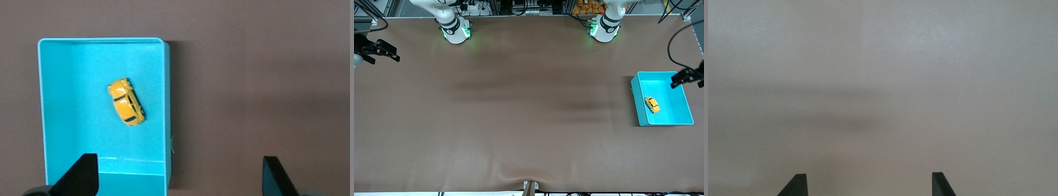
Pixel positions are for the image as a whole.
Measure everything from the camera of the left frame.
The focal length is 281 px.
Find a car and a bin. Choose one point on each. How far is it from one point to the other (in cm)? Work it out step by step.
Car: at (125, 101), depth ≈ 58.5 cm
Bin: at (131, 187), depth ≈ 58.6 cm
Difference across the image ≈ 18.0 cm
Depth difference = 58.6 - 58.5 = 0.1 cm
Total distance = √(difference across the image² + depth difference²) = √(18.0² + 0.1²) = 18.0 cm
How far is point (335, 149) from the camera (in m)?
0.59
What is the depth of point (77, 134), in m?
0.63
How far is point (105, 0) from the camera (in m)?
0.60
